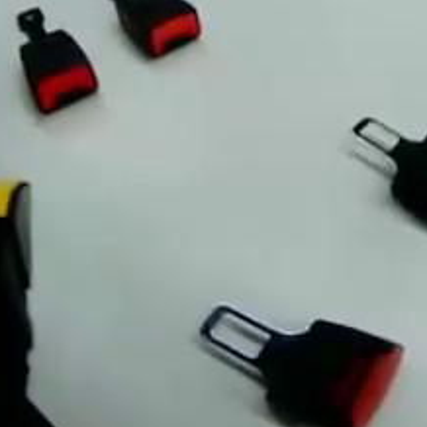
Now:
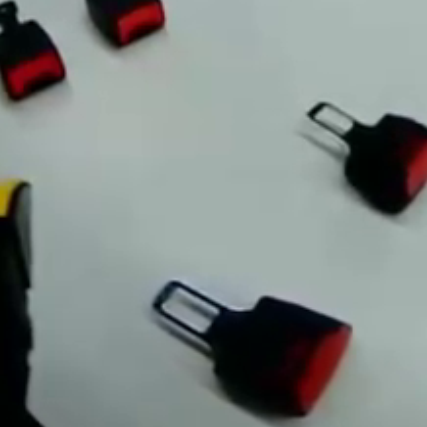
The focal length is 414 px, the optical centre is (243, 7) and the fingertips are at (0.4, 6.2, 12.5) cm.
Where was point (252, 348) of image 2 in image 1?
[304, 372]
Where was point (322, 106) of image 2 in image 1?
[367, 122]
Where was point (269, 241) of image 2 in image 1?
[318, 262]
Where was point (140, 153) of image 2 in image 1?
[180, 171]
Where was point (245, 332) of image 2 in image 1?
[297, 356]
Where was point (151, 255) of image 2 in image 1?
[195, 277]
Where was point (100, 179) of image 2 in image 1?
[140, 198]
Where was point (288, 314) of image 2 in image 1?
[341, 337]
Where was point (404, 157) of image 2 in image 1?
out of view
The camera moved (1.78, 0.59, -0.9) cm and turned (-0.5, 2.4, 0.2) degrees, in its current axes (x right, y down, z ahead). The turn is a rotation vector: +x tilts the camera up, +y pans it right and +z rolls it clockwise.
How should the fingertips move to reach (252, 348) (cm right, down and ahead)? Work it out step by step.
Same point in image 1: (304, 372)
Lens distortion: too large to triangulate
Estimated depth: about 12.8 cm
Right of the camera: about 0.4 cm
Down from the camera: about 14.1 cm
Offset = (right, down, depth) - fingertips = (0.4, 14.1, 12.8) - (0.4, 6.2, 12.5) = (0.0, 7.9, 0.3) cm
If I closed now, would that point be between the fingertips? no
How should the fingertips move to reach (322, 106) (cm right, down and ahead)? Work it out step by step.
Same point in image 1: (367, 122)
Lens distortion: too large to triangulate
Estimated depth: about 26.3 cm
Right of the camera: about 5.2 cm
Down from the camera: about 6.5 cm
Offset = (right, down, depth) - fingertips = (5.2, 6.5, 26.3) - (0.4, 6.2, 12.5) = (4.8, 0.3, 13.8) cm
If I closed now, would that point be between the fingertips? no
